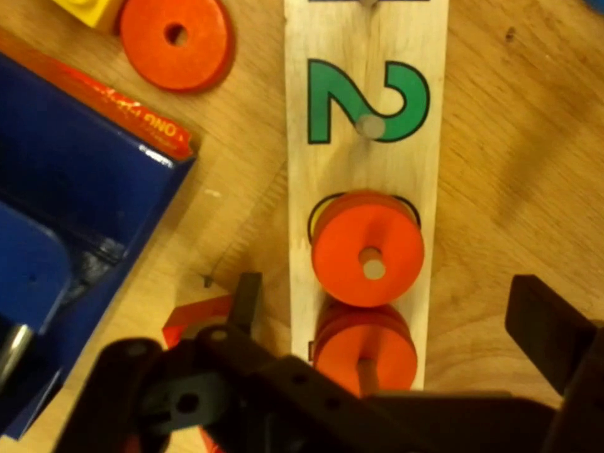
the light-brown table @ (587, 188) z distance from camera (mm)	177
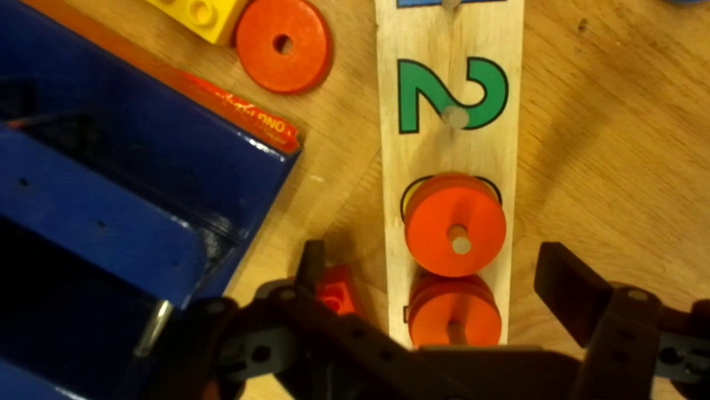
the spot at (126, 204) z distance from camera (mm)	102
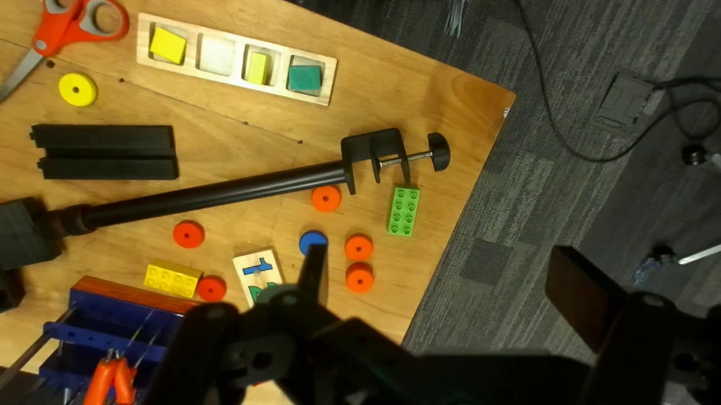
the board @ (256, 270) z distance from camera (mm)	551
